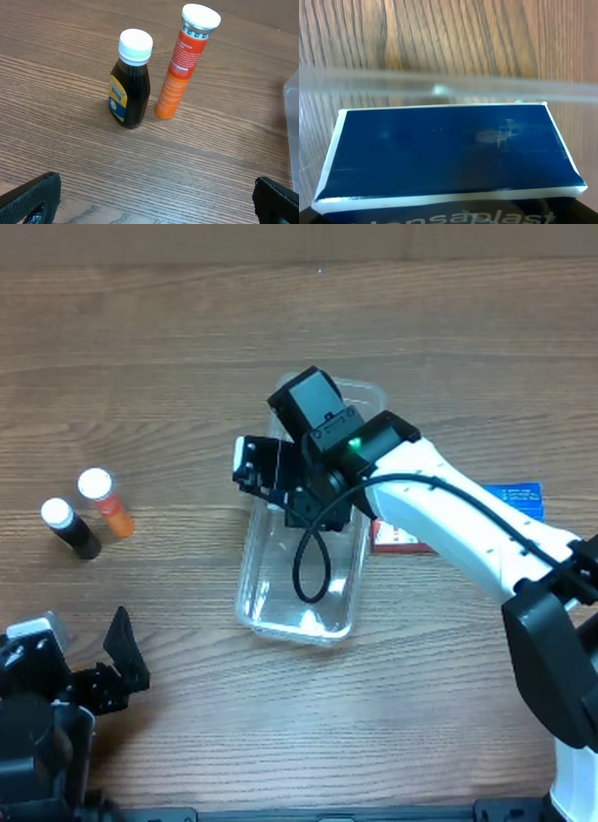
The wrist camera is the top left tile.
how much to move the arm left or right and up or down so it lines up with the white cap at pixel (x=201, y=17)
(Unit: centimeters)
=> Right 3.9 centimetres, up 7.0 centimetres
Robot, how far forward along the gripper's axis is the white cap at pixel (x=201, y=17) from your fingertips? (Unit: centimeters)
=> 11.8 centimetres
